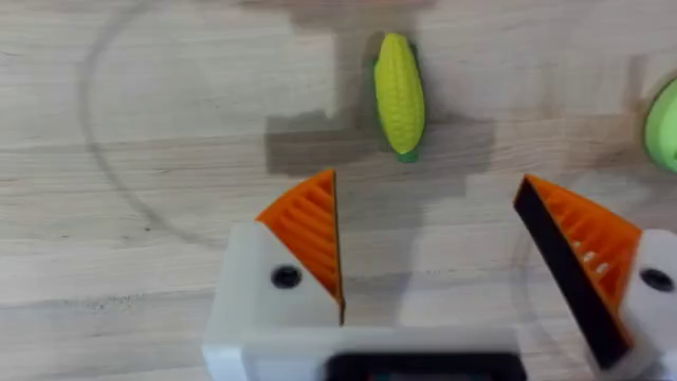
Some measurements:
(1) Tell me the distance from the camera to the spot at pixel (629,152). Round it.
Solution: The spot at pixel (629,152) sits about 33 cm away.
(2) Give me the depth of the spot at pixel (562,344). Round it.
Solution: It's roughly 38 cm from the lens.
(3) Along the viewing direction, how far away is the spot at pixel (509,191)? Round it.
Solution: That's 33 cm.
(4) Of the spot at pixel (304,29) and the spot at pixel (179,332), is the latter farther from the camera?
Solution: Yes
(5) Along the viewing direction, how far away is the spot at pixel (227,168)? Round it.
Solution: About 31 cm from the camera.
